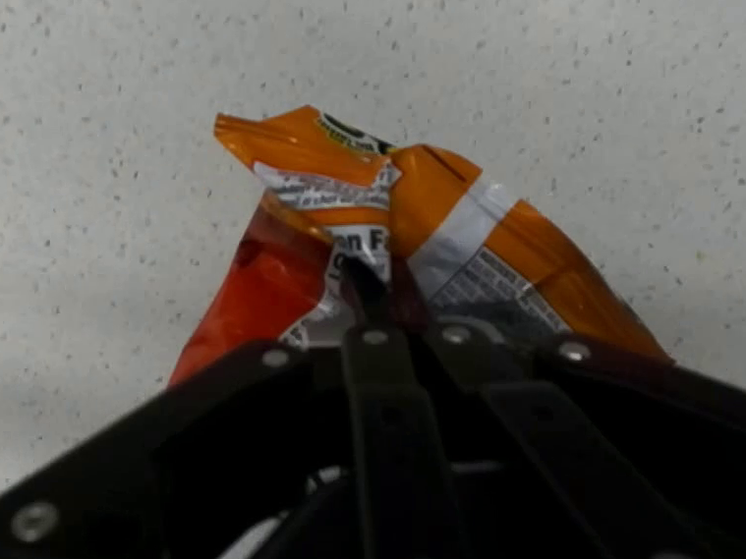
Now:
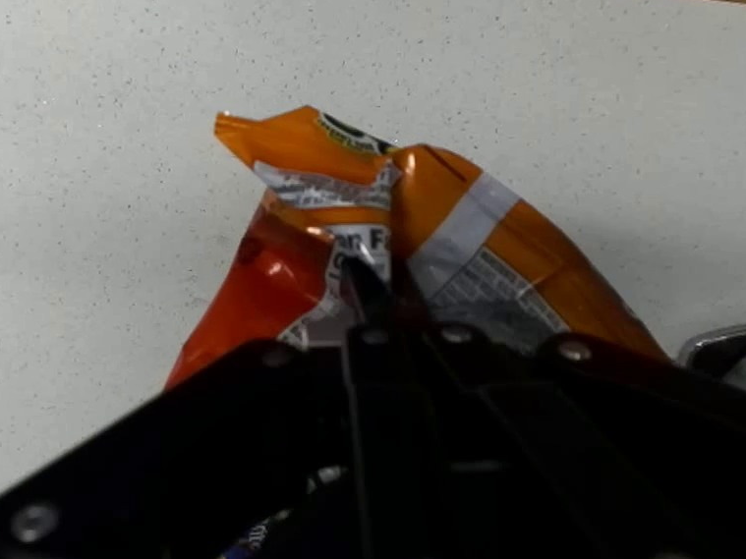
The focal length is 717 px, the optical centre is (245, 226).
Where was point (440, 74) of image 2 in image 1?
[697, 29]
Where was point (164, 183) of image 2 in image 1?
[123, 202]
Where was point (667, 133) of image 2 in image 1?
out of view
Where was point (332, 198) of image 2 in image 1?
moved
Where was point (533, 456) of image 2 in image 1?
on the gripper
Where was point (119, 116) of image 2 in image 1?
[42, 56]
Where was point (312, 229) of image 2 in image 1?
moved
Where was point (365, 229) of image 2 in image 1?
moved
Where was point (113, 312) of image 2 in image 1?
out of view
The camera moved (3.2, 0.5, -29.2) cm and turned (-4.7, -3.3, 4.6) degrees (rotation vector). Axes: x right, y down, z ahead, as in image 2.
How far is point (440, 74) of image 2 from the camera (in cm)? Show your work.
In image 1: (697, 29)
Lens distortion: small
With the camera's turn undone = (697, 29) rotated by (4.7, 3.3, -4.6) degrees = (750, -85)
Parallax in x = 750 - 440 = 310 px
Pixels from centre = 750 - 245 = 505 px
Depth = (focal length * move right - pixels from centre * move ahead) / parallax = (717 * 3.2 - 505 * (-29.2)) / 310 = (2294.4 - (-14746)) / 310 = 17040.4 / 310 = 55.0 cm
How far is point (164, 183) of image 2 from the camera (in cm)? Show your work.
In image 1: (123, 202)
Lens distortion: small
With the camera's turn undone = (123, 202) rotated by (4.7, 3.3, -4.6) degrees = (161, 152)
Parallax in y = 152 - 183 = -31 px
Pixels from centre = 152 - 226 = -74 px
Depth = (focal length * move down - pixels from centre * move ahead) / parallax = (717 * 0.5 - (-74) * (-29.2)) / (-31) = (358.5 - 2160.8) / (-31) = -1802.3 / (-31) = 58.1 cm
